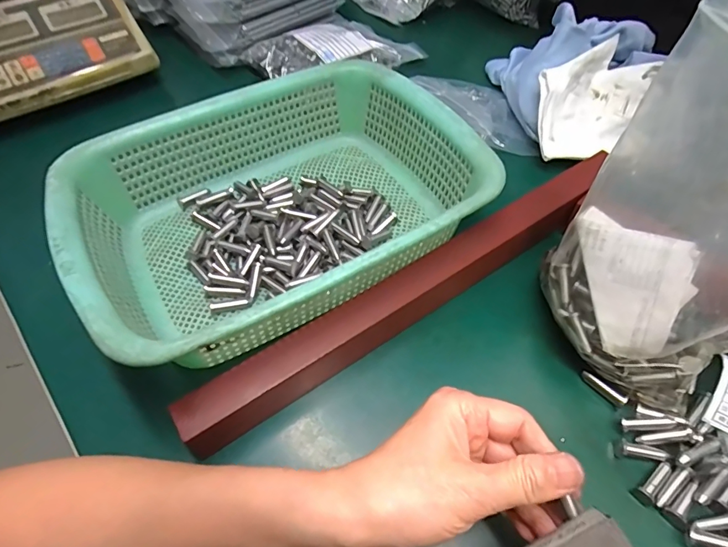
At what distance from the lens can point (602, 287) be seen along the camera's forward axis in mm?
271

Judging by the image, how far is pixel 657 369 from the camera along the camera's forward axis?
0.886 ft

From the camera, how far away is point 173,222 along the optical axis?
37.3 centimetres

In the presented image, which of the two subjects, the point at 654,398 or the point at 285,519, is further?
the point at 654,398

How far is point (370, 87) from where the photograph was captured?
1.312ft

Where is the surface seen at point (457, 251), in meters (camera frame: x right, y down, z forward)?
(0.070, -0.016, 0.324)

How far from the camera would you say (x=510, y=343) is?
32.7 cm

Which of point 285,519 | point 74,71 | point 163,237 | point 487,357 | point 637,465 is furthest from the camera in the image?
point 74,71

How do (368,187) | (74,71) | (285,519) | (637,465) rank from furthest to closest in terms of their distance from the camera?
1. (74,71)
2. (368,187)
3. (637,465)
4. (285,519)

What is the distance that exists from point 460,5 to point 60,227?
61.3cm

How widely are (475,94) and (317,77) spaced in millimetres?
176

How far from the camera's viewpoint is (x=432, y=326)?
0.330 metres

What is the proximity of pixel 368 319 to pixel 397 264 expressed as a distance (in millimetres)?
54

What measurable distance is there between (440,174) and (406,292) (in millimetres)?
126

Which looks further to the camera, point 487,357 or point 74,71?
point 74,71

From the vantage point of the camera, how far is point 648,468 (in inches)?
10.38

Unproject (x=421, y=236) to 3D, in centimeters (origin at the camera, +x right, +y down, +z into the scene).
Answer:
(3.7, -2.4, 27.7)

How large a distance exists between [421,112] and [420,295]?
0.166 meters

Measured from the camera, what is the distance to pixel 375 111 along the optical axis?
1.344 ft

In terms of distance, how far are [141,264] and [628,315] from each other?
13.71 inches

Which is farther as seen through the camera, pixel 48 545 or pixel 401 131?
pixel 401 131

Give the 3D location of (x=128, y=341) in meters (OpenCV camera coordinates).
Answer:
(-0.124, 0.036, 0.227)

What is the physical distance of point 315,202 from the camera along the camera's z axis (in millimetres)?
389
